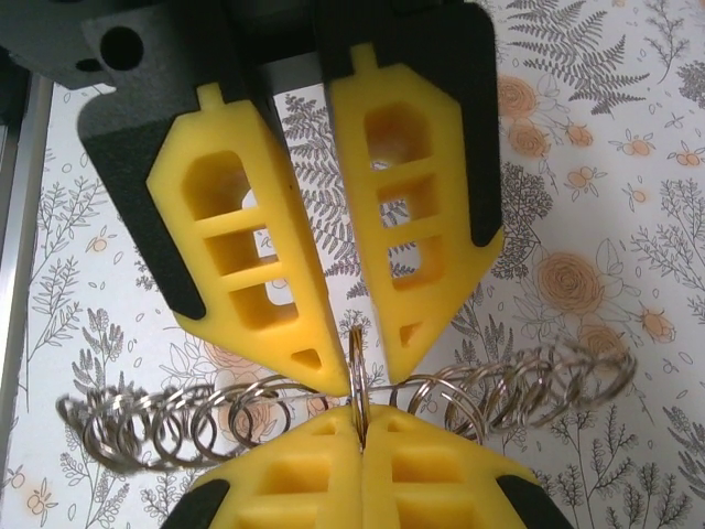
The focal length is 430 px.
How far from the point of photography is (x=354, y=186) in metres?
0.075

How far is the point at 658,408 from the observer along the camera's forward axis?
0.232m

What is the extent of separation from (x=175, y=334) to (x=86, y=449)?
6.6 centimetres

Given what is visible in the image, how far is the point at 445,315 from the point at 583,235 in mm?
226

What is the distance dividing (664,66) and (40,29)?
420 millimetres

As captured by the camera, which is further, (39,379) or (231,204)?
(39,379)

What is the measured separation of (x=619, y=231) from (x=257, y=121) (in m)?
0.277

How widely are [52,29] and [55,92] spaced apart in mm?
286

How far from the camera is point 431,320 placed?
0.087 m

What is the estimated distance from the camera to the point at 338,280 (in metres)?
0.250

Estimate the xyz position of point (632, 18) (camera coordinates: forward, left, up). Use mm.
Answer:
(361, -235, 209)

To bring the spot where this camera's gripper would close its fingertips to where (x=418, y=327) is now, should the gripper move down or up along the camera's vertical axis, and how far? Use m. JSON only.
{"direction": "up", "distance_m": 0.023}

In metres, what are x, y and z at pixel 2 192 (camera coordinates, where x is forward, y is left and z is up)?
(0.262, 0.218, 0.044)

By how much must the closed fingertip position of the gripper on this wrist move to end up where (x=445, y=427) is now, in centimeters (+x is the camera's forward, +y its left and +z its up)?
(12.5, -4.5, -4.7)

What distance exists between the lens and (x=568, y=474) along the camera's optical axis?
0.216 metres

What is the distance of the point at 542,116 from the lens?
311mm

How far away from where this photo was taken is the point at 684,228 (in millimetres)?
279

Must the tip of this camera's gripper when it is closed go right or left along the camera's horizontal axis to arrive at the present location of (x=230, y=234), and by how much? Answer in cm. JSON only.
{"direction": "left", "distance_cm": 2.5}

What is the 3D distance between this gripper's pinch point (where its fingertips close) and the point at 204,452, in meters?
0.139

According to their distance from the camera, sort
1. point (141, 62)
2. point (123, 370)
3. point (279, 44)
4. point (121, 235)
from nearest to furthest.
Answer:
point (141, 62) < point (279, 44) < point (123, 370) < point (121, 235)

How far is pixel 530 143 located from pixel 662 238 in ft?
0.344

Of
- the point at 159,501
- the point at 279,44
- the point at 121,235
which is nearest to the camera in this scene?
the point at 279,44

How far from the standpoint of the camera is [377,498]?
0.192 feet

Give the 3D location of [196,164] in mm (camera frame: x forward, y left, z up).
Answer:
(71, 26, 16)

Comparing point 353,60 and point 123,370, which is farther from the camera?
point 123,370

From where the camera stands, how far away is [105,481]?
0.203 m

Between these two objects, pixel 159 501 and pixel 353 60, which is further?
pixel 159 501
